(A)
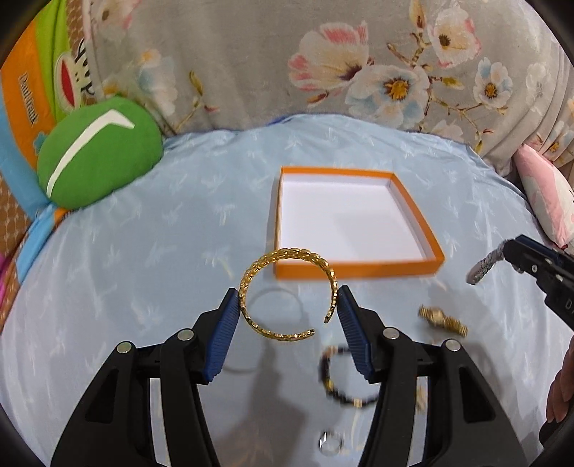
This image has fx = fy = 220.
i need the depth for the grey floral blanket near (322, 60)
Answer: In camera coordinates, the grey floral blanket near (322, 60) has a depth of 367 millimetres.
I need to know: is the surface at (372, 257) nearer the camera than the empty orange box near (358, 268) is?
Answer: no
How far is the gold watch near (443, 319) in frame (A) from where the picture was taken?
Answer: From where the picture was taken, the gold watch near (443, 319) in frame (A) is about 187 millimetres away.
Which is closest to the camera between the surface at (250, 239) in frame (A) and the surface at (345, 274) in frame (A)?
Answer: Of the surface at (250, 239) in frame (A) and the surface at (345, 274) in frame (A), the lower depth value goes to the surface at (345, 274) in frame (A).
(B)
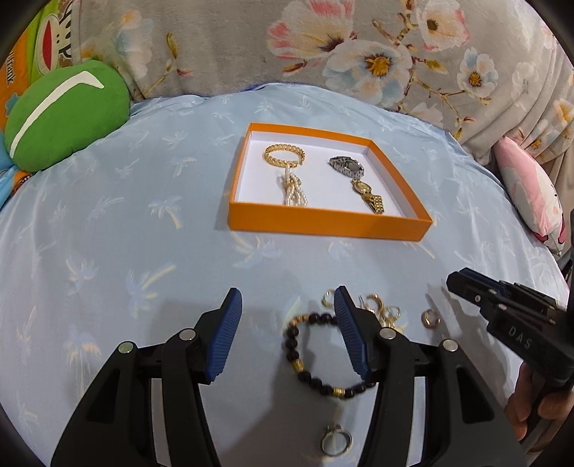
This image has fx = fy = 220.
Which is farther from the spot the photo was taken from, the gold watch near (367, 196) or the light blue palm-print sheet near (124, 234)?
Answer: Of the gold watch near (367, 196) and the light blue palm-print sheet near (124, 234), the more remote from the camera is the gold watch.
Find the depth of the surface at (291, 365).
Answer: From the lens, the surface at (291, 365) is about 121 millimetres away.
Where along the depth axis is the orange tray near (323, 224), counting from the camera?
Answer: In this image, the depth of the orange tray near (323, 224) is roughly 193 millimetres.
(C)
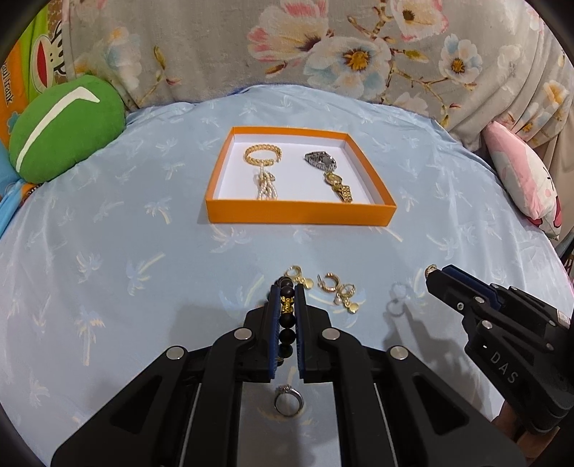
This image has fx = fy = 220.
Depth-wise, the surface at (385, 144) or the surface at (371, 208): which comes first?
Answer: Between the surface at (385, 144) and the surface at (371, 208), the one more in the foreground is the surface at (371, 208).
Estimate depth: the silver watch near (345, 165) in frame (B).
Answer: The photo places the silver watch near (345, 165) in frame (B) at a depth of 300 millimetres.
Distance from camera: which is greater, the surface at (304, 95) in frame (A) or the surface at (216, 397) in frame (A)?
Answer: From the camera's viewpoint, the farther of the surface at (304, 95) in frame (A) and the surface at (216, 397) in frame (A) is the surface at (304, 95) in frame (A).
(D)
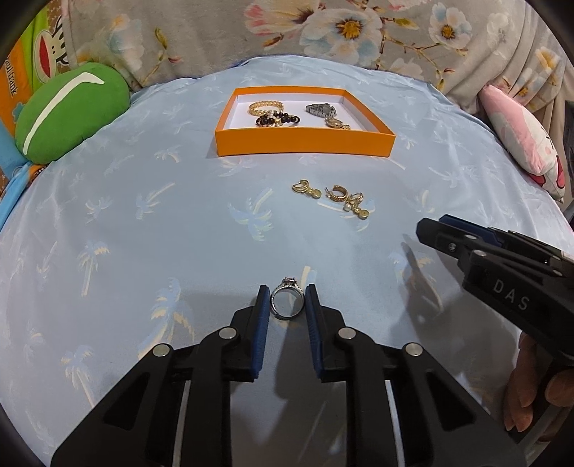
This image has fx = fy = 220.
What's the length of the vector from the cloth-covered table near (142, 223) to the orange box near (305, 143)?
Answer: The distance of the cloth-covered table near (142, 223) from the orange box near (305, 143) is about 181 millimetres.
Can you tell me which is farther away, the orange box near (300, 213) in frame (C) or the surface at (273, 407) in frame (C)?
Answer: From the camera's viewpoint, the farther of the orange box near (300, 213) in frame (C) and the surface at (273, 407) in frame (C) is the orange box near (300, 213) in frame (C).
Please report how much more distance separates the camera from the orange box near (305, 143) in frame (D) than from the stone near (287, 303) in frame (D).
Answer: The orange box near (305, 143) in frame (D) sits deeper in the scene than the stone near (287, 303) in frame (D), by 98 millimetres.
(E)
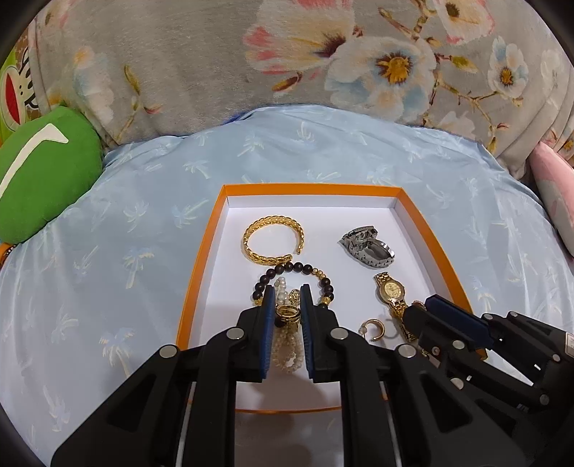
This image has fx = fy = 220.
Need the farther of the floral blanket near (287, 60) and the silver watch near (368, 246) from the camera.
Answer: Of the floral blanket near (287, 60) and the silver watch near (368, 246), the one with the larger depth is the floral blanket.
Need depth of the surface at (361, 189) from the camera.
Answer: The surface at (361, 189) lies at roughly 234 millimetres from the camera.
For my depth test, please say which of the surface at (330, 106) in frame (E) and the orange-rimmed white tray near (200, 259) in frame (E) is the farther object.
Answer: Seen from the camera, of the surface at (330, 106) in frame (E) and the orange-rimmed white tray near (200, 259) in frame (E) the further one is the surface at (330, 106) in frame (E).
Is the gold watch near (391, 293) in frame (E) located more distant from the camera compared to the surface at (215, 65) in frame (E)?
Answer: no
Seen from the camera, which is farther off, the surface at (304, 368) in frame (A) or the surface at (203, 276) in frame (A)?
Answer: Of the pair the surface at (304, 368) in frame (A) and the surface at (203, 276) in frame (A), the one farther out is the surface at (203, 276) in frame (A).
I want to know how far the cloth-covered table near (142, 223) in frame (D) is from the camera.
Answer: The depth of the cloth-covered table near (142, 223) in frame (D) is 163 millimetres.
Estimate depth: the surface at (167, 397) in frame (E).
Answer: The range from the camera to the surface at (167, 397) in frame (E) is 45 millimetres.
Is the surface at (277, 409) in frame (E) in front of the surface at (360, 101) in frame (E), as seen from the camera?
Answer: yes
